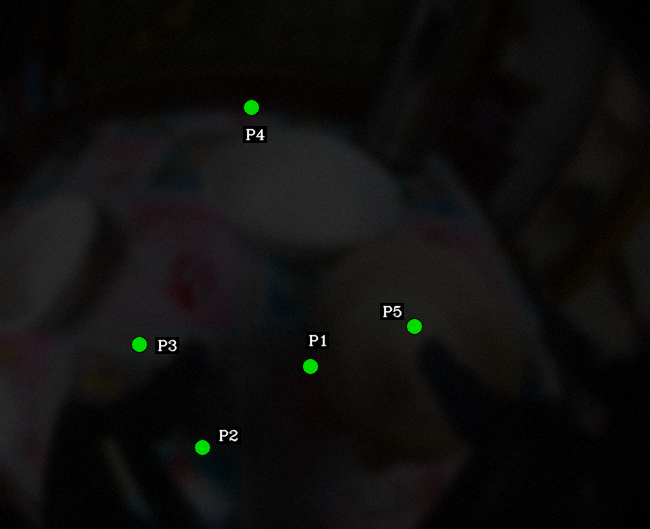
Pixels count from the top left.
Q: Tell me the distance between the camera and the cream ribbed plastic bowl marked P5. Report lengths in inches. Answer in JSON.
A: {"answer_in": 7.0}
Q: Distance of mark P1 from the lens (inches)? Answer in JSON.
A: {"answer_in": 5.8}
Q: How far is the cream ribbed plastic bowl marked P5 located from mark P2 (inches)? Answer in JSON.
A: {"answer_in": 6.6}
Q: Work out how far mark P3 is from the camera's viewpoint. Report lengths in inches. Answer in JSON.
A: {"answer_in": 5.1}
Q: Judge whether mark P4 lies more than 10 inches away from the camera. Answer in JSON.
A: {"answer": true}
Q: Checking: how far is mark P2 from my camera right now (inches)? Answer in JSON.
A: {"answer_in": 4.0}
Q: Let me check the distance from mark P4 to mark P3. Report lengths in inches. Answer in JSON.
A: {"answer_in": 16.7}
